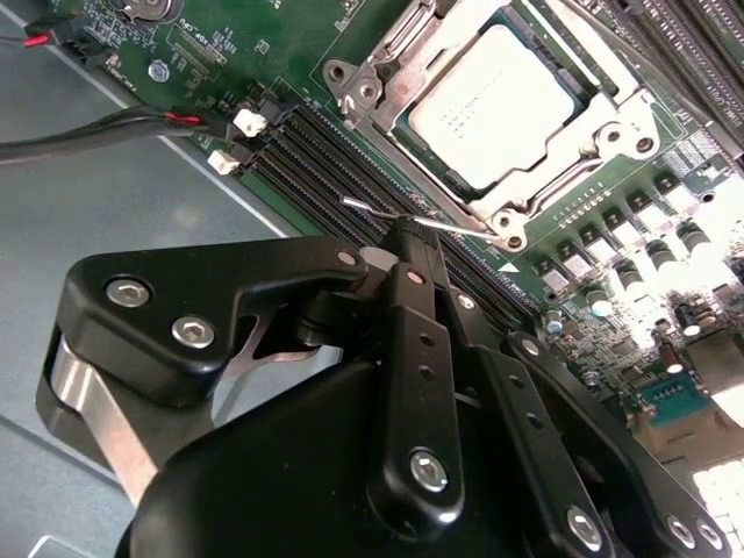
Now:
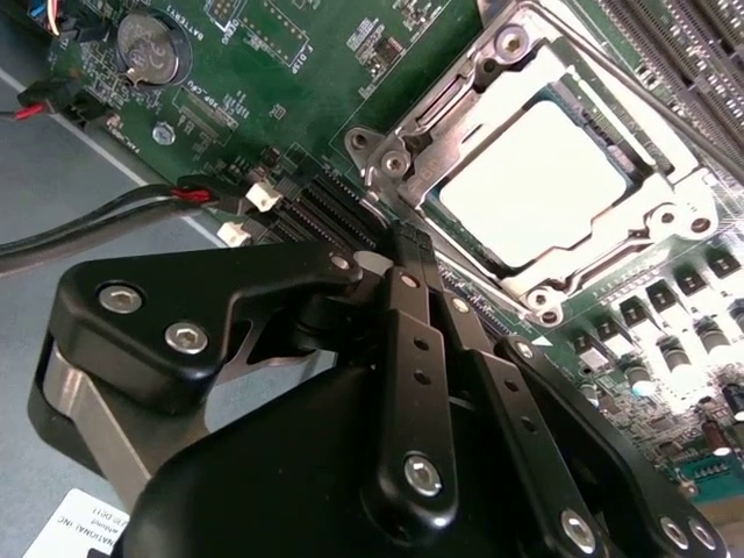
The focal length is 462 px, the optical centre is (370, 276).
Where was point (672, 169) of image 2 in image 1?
[617, 91]
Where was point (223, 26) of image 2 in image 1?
out of view
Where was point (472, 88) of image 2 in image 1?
[434, 15]
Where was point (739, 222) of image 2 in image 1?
[679, 142]
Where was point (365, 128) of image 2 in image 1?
[341, 60]
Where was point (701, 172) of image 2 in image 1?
[641, 92]
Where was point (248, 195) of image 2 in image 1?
[235, 122]
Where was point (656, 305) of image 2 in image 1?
[609, 225]
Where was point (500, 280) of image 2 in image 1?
[467, 205]
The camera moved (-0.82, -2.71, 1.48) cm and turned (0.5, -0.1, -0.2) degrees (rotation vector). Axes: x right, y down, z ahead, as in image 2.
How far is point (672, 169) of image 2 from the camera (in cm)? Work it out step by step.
Same point in image 1: (617, 91)
Lens distortion: small
Corrected for the turn = (617, 91) rotated by (-0.5, 0.1, 0.2) degrees = (618, 96)
Disparity in y = 96 - 169 = -73 px
Pixels from centre = 96 - 276 = -180 px
Depth = (focal length * move down - pixels from centre * move ahead) / disparity = (462 * (-2.71) - (-180) * 1.48) / (-73) = (-1252.02 - (-266.4)) / (-73) = -985.62 / (-73) = 13.5 cm
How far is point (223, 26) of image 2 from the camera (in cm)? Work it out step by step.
Same point in image 1: out of view, so can't triangulate
Depth ≈ 13.7 cm
